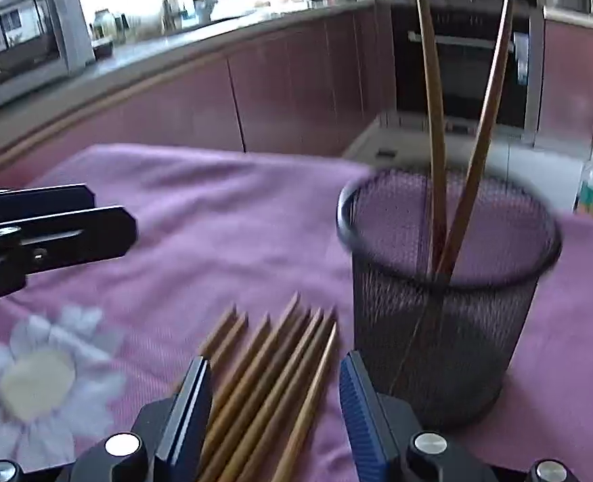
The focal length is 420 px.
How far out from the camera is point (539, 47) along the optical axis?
5.525ft

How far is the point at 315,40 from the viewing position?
1.472 metres

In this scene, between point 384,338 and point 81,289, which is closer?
point 384,338

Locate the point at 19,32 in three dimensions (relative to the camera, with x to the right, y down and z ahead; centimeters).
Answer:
(-56.5, -44.8, 64.4)

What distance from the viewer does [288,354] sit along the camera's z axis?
0.735 feet

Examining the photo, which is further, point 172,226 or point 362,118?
point 362,118

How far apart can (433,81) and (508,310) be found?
4.09 inches

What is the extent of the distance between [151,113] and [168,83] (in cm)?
8.5

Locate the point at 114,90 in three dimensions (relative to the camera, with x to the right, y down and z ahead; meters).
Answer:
(-0.361, -0.309, 0.744)

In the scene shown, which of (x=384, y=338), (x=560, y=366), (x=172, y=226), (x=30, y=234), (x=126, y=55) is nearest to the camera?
(x=30, y=234)

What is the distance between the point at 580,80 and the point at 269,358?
2259 millimetres

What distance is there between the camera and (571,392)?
0.174 meters

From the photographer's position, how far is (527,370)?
0.192 m

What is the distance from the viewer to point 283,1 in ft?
5.460

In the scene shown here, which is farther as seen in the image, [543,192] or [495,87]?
[543,192]

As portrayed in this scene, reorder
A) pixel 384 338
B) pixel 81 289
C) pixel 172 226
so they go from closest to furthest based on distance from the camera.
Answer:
pixel 384 338
pixel 81 289
pixel 172 226

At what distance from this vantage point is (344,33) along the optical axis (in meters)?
1.709

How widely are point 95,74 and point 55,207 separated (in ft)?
2.255

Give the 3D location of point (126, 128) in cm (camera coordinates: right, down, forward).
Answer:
(-34.5, -23.5, 78.0)

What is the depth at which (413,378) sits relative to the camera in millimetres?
158

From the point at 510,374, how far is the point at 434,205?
102mm

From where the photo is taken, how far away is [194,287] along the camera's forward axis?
279 millimetres

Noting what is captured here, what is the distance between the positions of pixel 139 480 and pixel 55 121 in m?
0.747
